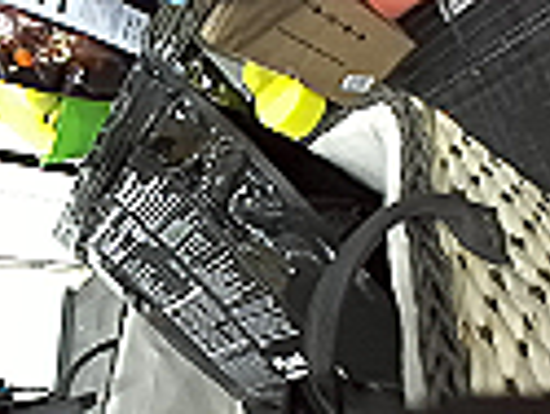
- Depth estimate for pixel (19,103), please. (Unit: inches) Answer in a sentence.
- It's about 23.4 inches away.
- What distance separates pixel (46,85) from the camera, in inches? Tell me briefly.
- Maybe 20.1 inches.
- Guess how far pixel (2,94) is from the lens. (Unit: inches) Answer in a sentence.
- It's roughly 23.7 inches from the lens.
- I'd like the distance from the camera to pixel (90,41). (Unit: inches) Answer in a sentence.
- It's roughly 19.5 inches from the lens.
